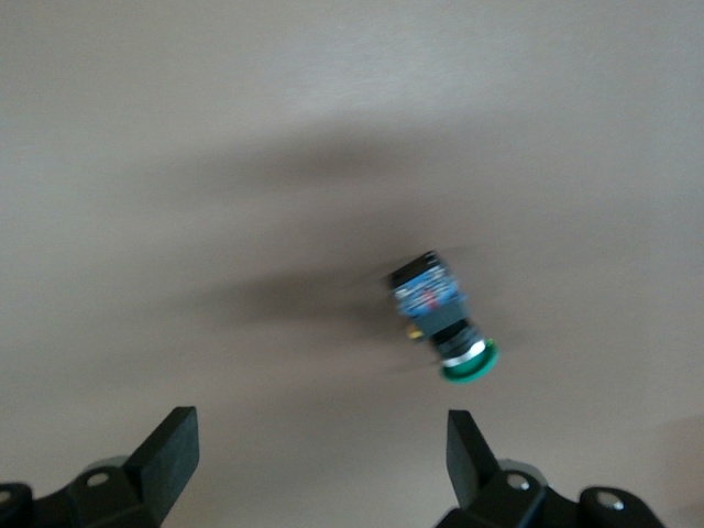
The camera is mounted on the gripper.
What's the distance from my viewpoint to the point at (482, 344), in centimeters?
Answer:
26.3
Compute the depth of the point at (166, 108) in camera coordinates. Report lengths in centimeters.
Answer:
24.7
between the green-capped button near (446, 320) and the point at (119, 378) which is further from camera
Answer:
point at (119, 378)
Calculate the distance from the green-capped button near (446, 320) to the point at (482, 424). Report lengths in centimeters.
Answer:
11.0
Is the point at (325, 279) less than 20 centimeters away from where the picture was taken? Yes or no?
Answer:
No
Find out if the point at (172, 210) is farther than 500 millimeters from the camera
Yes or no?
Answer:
No
